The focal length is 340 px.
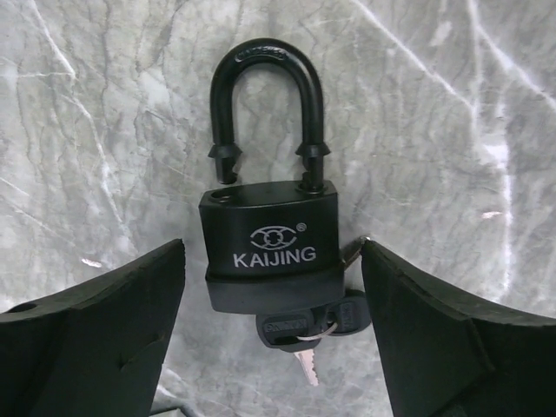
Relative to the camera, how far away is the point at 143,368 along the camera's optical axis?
105mm

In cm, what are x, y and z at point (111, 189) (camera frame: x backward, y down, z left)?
(-14.3, -0.7, 7.3)

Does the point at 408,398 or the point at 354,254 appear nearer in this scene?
the point at 408,398

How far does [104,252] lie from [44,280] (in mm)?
35

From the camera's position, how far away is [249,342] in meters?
0.186

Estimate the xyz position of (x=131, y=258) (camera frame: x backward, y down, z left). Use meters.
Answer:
(-0.159, 0.024, 0.071)

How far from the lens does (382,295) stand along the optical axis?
0.116 metres

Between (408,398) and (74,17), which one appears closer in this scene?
(408,398)

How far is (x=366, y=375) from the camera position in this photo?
0.667 feet

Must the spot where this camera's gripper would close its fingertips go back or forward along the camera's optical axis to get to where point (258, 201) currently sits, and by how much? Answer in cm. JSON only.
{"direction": "back", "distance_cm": 2.3}

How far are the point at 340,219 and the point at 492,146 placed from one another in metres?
0.071

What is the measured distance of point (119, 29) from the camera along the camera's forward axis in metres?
0.117

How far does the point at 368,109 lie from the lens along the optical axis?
0.438 ft

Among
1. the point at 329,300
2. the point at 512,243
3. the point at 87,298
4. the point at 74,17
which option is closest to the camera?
the point at 87,298

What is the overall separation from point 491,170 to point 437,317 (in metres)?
0.101

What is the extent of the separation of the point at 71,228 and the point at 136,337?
3.03 inches

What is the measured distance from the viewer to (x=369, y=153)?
141 mm

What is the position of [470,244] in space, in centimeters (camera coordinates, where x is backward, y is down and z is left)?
(-16.4, 1.8, -9.0)

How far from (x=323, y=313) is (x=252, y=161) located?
0.254 feet

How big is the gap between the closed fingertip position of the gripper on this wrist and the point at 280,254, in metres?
0.018

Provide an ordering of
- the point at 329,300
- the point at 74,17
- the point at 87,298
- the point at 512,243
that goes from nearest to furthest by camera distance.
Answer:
the point at 87,298
the point at 74,17
the point at 329,300
the point at 512,243

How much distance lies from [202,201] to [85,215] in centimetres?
5.9

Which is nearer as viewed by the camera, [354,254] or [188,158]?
[188,158]

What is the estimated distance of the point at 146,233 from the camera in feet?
0.502

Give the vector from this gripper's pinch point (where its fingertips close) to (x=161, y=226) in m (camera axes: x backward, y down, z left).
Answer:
(-0.003, -0.010, 0.050)

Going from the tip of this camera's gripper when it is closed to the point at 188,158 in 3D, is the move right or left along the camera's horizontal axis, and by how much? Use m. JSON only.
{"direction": "left", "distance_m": 0.034}

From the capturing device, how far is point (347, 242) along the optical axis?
0.160m
